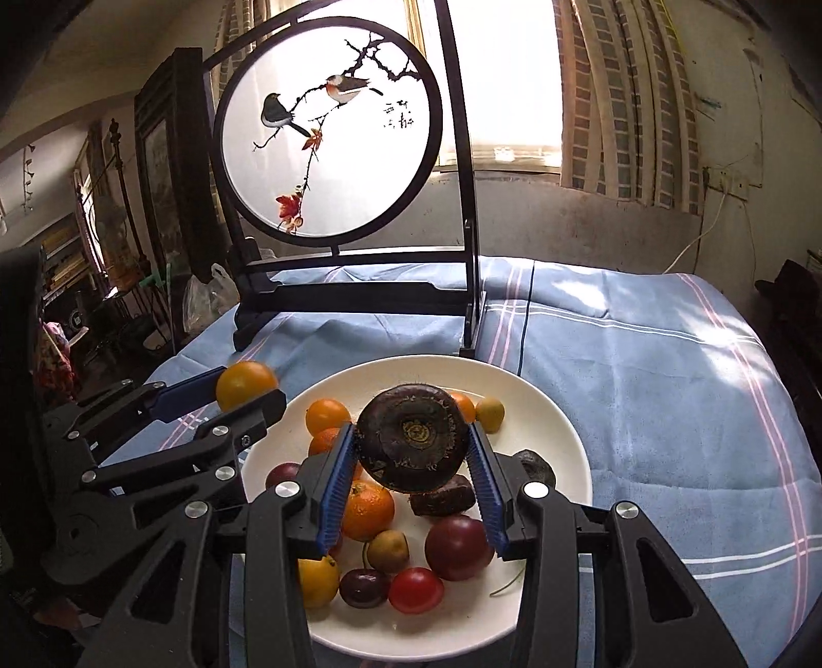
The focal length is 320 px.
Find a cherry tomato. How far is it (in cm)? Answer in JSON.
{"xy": [415, 592], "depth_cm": 13.4}
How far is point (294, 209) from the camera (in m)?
0.347
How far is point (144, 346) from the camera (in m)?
1.848
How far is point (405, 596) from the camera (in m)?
0.134
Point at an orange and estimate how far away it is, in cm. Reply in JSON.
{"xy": [244, 381], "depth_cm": 14.9}
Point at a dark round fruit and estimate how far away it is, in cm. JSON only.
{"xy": [412, 430], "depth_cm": 11.1}
